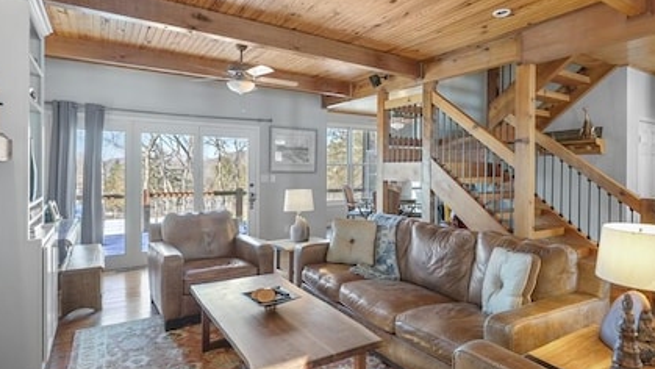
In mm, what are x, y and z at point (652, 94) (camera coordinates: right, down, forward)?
(4416, -1224, 5124)

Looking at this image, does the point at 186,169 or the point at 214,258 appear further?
the point at 186,169

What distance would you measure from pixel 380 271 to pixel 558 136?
3137 millimetres

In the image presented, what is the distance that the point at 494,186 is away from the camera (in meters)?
4.34

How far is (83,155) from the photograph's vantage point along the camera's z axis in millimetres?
4936

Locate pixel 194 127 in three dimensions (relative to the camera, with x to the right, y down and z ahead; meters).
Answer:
(-1.90, -0.83, 5.66)

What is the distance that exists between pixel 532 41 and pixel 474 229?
74.4 inches

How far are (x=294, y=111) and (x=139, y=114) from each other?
2295 mm

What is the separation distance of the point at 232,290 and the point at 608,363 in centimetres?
217

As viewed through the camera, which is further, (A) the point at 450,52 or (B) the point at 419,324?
(A) the point at 450,52

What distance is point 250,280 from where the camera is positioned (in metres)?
3.01

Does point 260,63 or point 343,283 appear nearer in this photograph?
point 343,283

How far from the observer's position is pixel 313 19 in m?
3.36

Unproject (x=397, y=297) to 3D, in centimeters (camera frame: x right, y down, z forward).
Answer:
(50, 79, 275)

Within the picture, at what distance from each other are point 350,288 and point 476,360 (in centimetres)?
154

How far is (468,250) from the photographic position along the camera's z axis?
9.46 feet

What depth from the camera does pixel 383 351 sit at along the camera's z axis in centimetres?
264

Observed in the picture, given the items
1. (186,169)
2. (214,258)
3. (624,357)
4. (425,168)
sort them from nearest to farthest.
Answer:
(624,357)
(214,258)
(425,168)
(186,169)

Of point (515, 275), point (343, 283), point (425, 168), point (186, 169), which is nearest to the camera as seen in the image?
point (515, 275)

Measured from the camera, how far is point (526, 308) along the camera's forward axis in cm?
213

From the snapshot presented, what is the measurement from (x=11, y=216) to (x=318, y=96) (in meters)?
4.79

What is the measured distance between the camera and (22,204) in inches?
98.7

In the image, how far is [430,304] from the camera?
2.65 metres
